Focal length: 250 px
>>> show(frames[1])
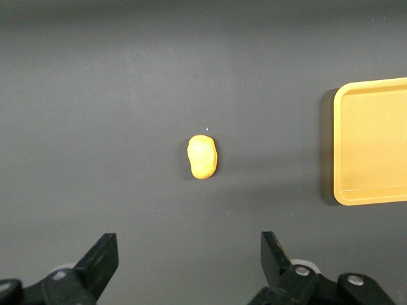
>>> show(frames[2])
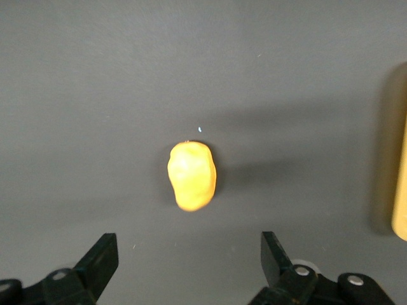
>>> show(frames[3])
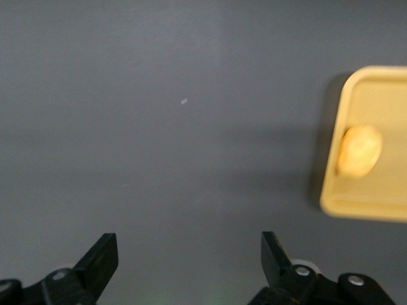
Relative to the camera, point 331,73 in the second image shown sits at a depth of 31.6 cm.
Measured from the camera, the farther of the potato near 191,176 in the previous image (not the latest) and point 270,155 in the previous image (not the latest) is point 270,155 in the previous image (not the latest).
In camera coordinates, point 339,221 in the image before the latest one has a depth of 38.2 cm.
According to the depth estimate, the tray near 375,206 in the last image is 46.4 cm from the camera.
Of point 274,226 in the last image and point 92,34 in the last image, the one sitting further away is point 274,226 in the last image.
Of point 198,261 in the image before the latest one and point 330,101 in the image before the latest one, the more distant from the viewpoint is point 198,261 in the image before the latest one.
